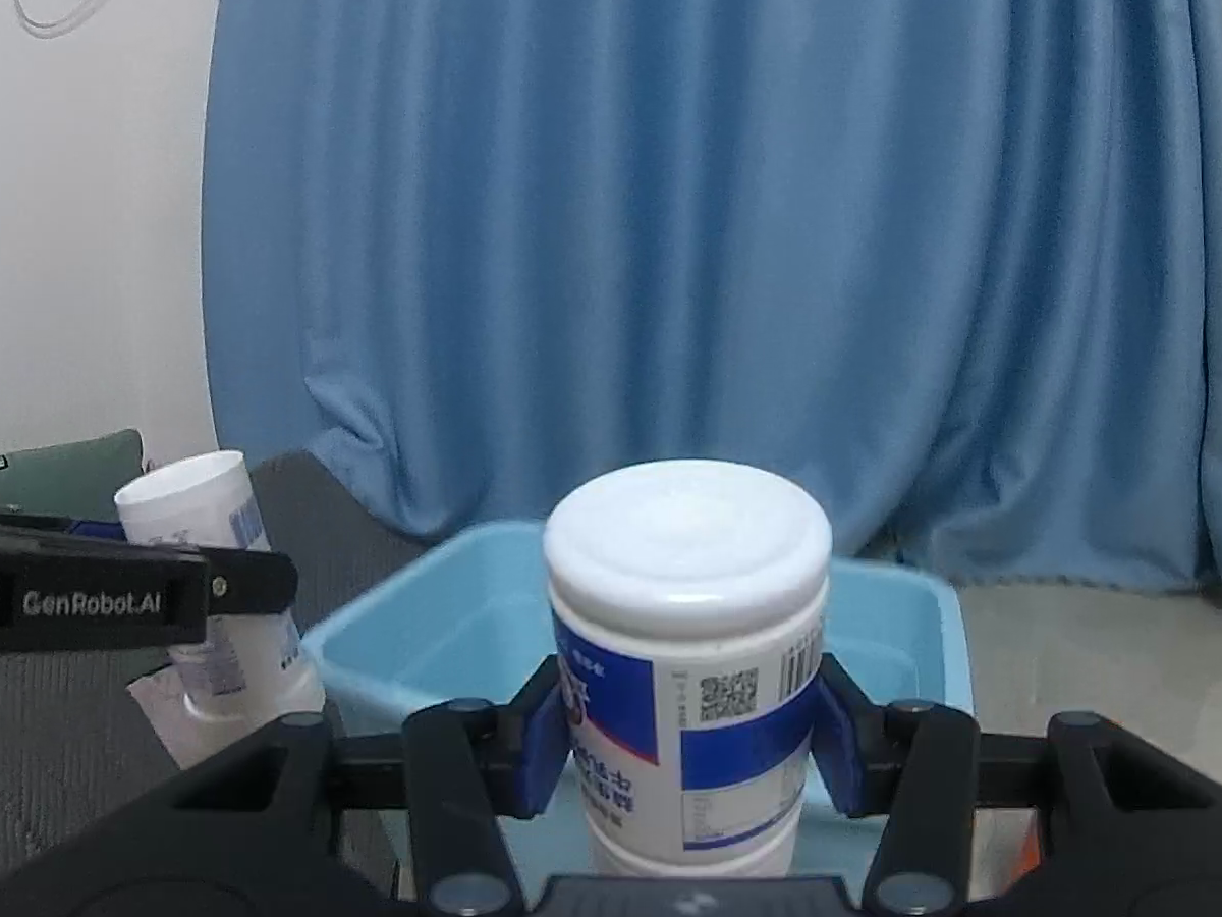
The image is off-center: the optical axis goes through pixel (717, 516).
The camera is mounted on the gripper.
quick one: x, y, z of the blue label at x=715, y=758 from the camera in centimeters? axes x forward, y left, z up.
(10.7, -0.3, -3.8)
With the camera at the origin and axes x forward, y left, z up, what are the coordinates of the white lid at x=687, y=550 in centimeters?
(10.3, 0.1, -0.7)
